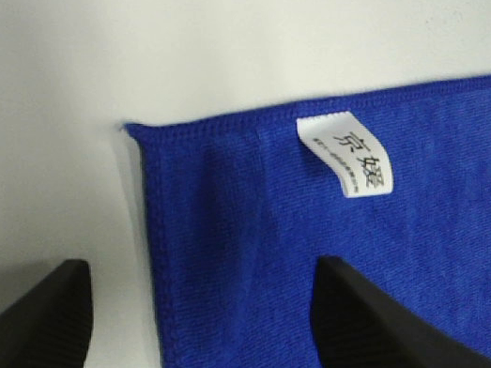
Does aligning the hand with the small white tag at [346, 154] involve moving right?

Yes

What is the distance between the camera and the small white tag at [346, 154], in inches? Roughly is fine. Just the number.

6

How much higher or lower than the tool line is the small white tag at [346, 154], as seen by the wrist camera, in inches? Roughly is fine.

up 1

